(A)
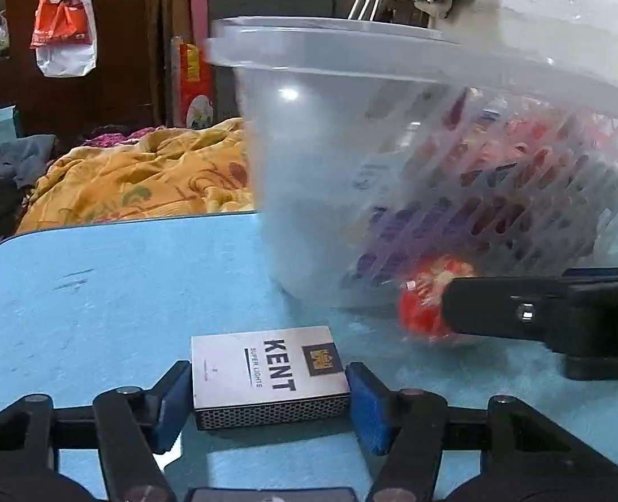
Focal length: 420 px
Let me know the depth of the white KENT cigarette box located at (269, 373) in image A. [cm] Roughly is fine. Approximately 14 cm
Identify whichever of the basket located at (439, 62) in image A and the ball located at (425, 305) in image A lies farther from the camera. The ball
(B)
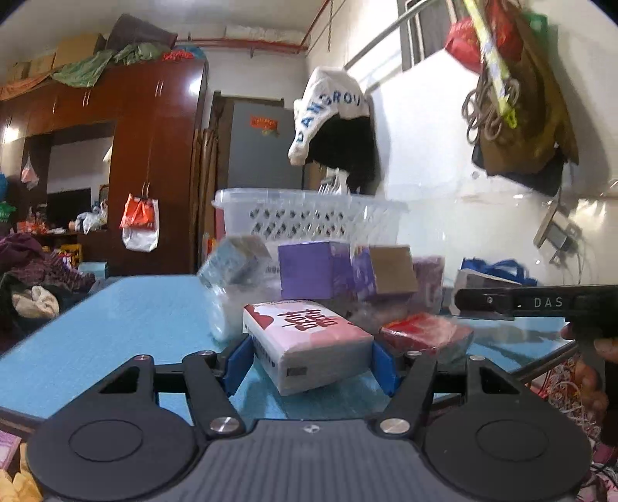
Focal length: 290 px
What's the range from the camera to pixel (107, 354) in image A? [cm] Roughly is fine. Approximately 17 cm
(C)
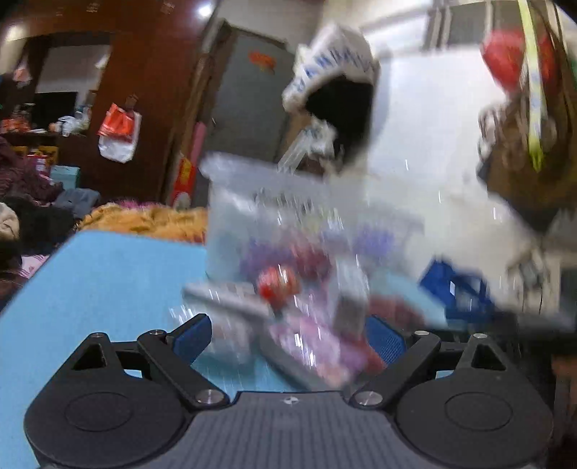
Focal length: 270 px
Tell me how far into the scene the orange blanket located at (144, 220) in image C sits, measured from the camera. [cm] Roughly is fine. Approximately 102 cm
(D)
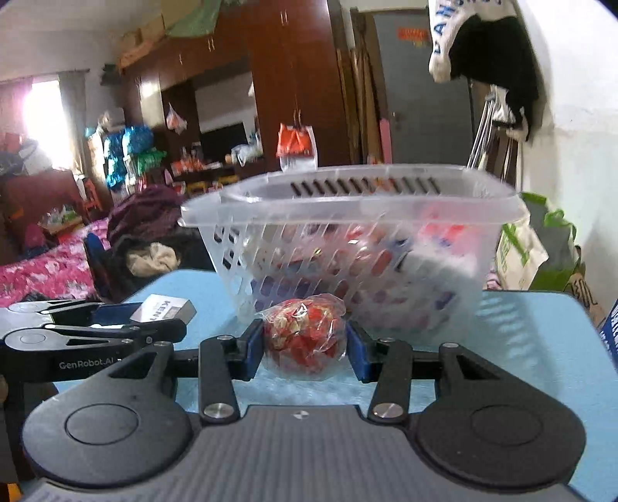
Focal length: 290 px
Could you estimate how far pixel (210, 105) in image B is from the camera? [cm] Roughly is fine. Approximately 253 cm
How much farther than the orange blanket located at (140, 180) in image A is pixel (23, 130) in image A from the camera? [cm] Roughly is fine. Approximately 93 cm
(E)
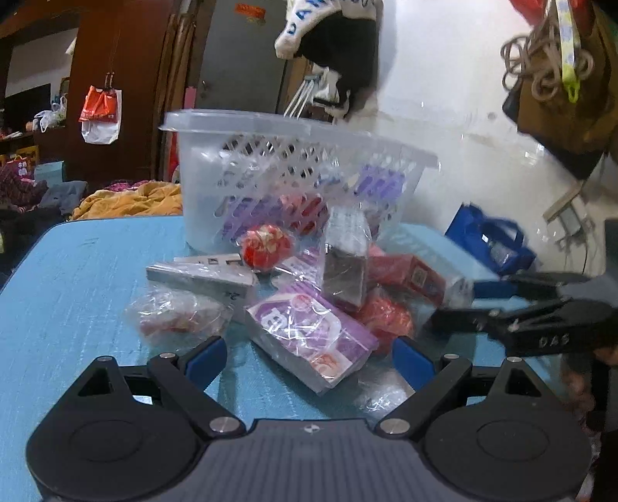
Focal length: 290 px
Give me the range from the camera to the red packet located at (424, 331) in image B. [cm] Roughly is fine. Approximately 16 cm
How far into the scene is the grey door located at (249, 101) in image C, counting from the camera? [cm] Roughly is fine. Approximately 229 cm
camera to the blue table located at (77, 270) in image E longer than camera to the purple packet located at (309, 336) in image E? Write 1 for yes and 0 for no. 1
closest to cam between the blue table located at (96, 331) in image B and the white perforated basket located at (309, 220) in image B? The blue table
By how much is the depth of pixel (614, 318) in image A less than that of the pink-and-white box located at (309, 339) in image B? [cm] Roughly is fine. 4 cm
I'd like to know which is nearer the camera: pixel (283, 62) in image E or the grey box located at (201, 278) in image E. The grey box located at (201, 278) in image E
